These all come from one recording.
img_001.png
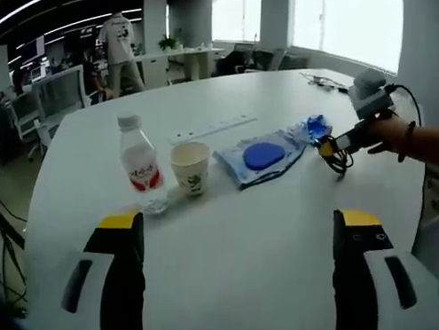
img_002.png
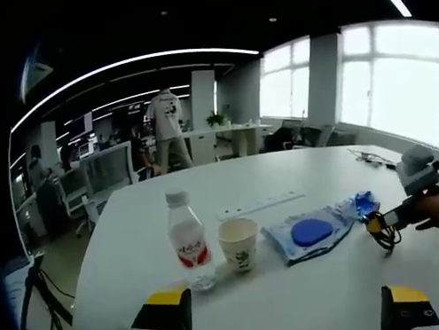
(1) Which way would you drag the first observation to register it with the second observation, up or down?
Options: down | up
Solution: down
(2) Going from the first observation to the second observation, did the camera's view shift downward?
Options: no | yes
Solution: no
